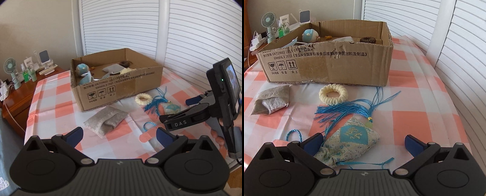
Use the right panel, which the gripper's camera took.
What's the z-distance of the grey fabric pouch @ (271, 100) from the camera? Answer: In this image, the depth of the grey fabric pouch @ (271, 100) is roughly 16.5 cm.
how far is the blue tassel @ (343, 111) from pixel (310, 111) in real life Answer: The actual distance between pixel (310, 111) and the blue tassel @ (343, 111) is close to 5.1 cm.
Work out how far the blue tassel @ (343, 111) is from the camera's viewpoint. Answer: The depth of the blue tassel @ (343, 111) is 18.1 cm.
